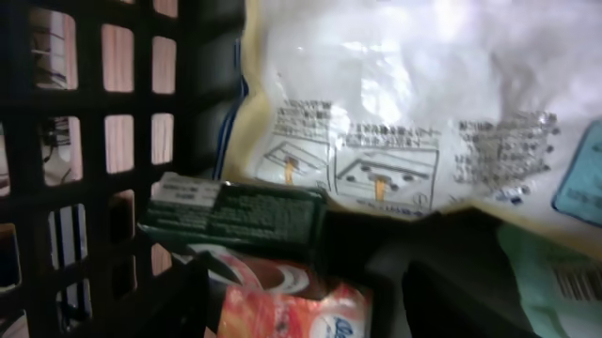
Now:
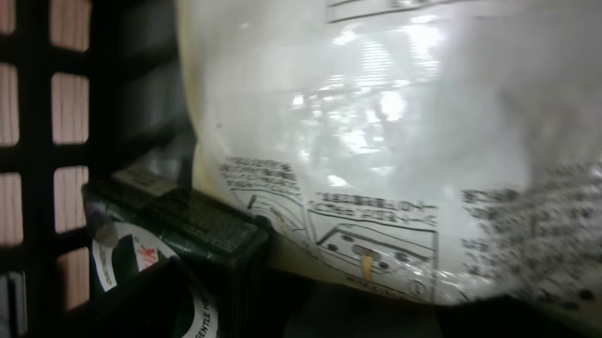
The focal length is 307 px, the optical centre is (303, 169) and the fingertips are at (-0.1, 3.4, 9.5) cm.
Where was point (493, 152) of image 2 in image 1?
[481, 95]
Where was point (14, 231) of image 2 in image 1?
[126, 161]
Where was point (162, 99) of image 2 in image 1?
[228, 59]
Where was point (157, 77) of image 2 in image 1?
[224, 41]
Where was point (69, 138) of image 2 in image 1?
[162, 88]
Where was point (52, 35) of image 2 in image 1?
[154, 3]
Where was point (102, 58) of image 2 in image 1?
[186, 26]
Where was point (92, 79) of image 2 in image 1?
[178, 42]
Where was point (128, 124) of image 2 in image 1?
[202, 80]
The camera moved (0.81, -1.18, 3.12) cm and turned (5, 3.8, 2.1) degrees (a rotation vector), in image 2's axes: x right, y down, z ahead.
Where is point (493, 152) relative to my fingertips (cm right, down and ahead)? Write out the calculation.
Match in image 1: (481, 95)
Lens distortion: small
Without the rotation = (481, 95) rotated by (-5, -3.8, -2.1) degrees = (450, 119)
Parallax in x = 450 - 493 = -43 px
Pixels from centre = 450 - 303 = 147 px
Depth = (focal length * move right - pixels from centre * move ahead) / parallax = (307 * 0.81 - 147 * 3.12) / (-43) = (248.67 - 458.64) / (-43) = -209.97 / (-43) = 4.9 cm
Right of the camera = (x - centre x) * depth / focal length = (493 - 303) * 4.9 / 307 = 3.0 cm
Down from the camera = (y - centre y) * depth / focal length = (152 - 169) * 4.9 / 307 = -0.3 cm
From the fingertips = (right, down, depth) - fingertips = (3.0, -0.3, 4.9) - (-0.1, 3.4, 9.5) = (3.1, -3.7, -4.6) cm
Between the fingers? no
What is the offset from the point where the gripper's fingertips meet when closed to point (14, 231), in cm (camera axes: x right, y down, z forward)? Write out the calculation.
Match in image 1: (126, 161)
Lens distortion: small
Without the rotation = (126, 161) rotated by (-5, -3.8, -2.1) degrees = (98, 195)
Parallax in x = 98 - 14 = 84 px
Pixels from centre = 98 - 303 = -205 px
Depth = (focal length * move right - pixels from centre * move ahead) / parallax = (307 * 0.81 - (-205) * 3.12) / 84 = (248.67 - (-639.6)) / 84 = 888.27 / 84 = 10.6 cm
Right of the camera = (x - centre x) * depth / focal length = (14 - 303) * 10.6 / 307 = -10.0 cm
Down from the camera = (y - centre y) * depth / focal length = (231 - 169) * 10.6 / 307 = 2.1 cm
From the fingertips = (right, down, depth) - fingertips = (-10.0, 2.1, 10.6) - (-0.1, 3.4, 9.5) = (-9.9, -1.3, 1.1) cm
Between the fingers? no
